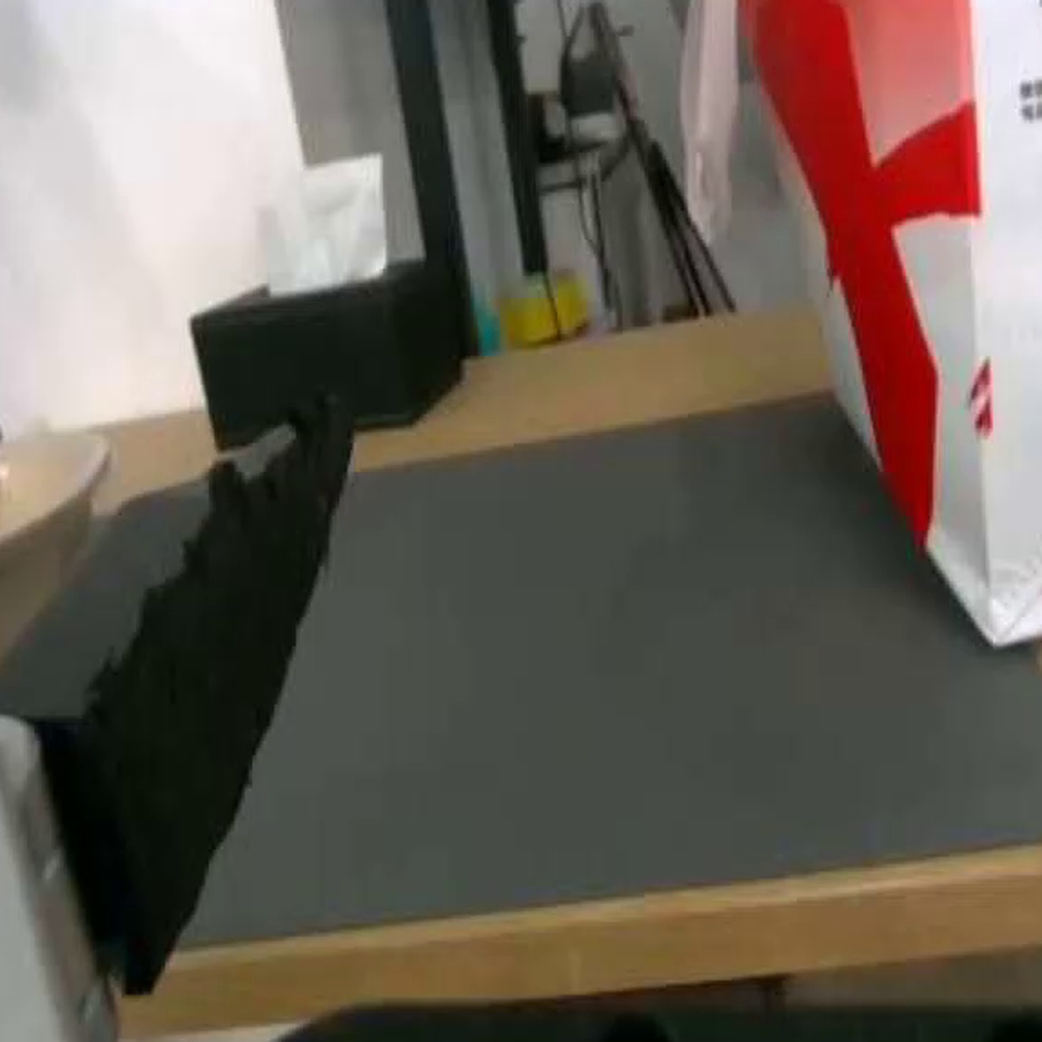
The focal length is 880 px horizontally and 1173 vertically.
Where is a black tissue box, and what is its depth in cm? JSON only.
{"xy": [374, 344], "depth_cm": 75.5}
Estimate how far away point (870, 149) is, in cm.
35.6
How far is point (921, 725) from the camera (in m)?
0.341
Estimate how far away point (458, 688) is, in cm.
41.6
